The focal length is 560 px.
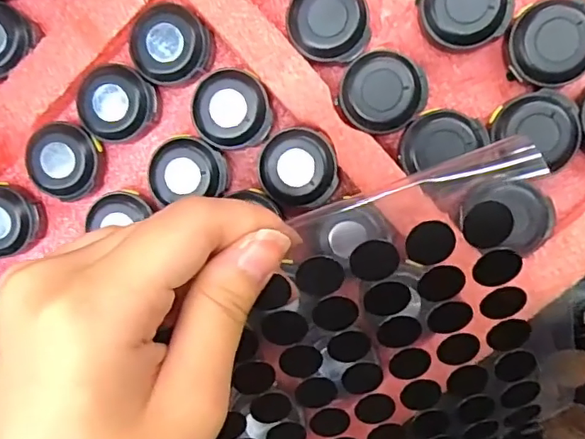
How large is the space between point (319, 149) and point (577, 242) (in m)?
0.10

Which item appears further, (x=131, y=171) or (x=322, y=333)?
(x=131, y=171)

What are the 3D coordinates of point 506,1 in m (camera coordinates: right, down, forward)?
(0.072, -0.074, 0.194)

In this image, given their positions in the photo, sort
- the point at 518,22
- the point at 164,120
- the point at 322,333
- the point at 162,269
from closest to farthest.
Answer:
the point at 162,269, the point at 322,333, the point at 518,22, the point at 164,120

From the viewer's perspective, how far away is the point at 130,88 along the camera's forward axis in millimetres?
208

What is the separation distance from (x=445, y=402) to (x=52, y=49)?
19.1cm

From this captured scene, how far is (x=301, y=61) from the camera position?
0.20m

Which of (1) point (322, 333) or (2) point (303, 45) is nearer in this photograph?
(1) point (322, 333)

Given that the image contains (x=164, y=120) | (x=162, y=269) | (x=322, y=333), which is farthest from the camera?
(x=164, y=120)

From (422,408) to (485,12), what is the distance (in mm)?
136

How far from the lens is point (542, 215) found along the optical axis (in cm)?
19.8

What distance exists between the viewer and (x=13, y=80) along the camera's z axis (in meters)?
0.21

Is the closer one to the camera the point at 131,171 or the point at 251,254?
the point at 251,254

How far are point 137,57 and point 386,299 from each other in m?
0.13

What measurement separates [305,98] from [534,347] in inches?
8.40

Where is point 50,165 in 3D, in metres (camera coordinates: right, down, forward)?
(-0.093, -0.021, 0.213)

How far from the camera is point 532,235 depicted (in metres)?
0.20

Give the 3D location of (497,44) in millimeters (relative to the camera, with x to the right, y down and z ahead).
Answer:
(73, -63, 204)

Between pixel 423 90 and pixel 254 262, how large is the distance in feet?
0.32

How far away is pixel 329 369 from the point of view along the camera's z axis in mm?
178

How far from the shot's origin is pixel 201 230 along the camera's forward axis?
0.442ft

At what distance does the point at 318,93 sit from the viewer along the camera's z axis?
202mm

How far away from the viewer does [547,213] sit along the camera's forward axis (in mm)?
198
